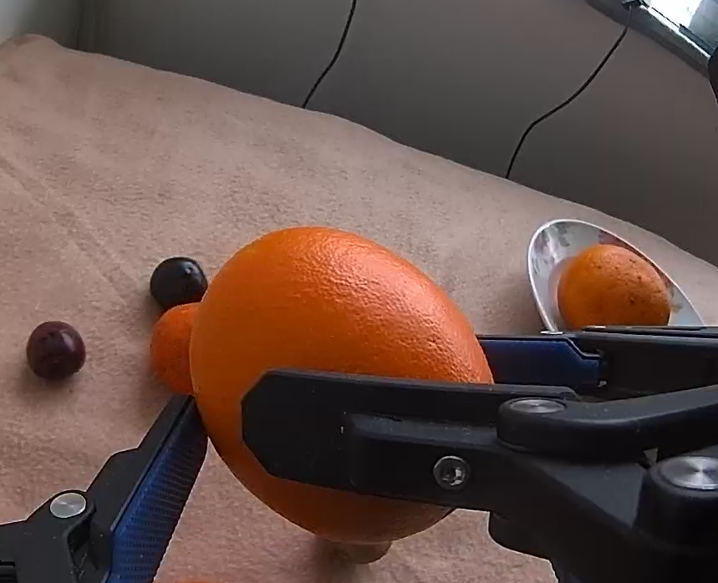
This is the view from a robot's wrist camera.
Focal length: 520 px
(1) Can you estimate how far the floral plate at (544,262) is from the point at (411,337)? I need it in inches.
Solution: approximately 9.5 in
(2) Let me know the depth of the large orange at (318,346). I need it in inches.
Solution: approximately 3.6 in
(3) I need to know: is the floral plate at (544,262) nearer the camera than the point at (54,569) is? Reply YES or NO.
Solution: NO
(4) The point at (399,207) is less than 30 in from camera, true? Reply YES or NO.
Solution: YES
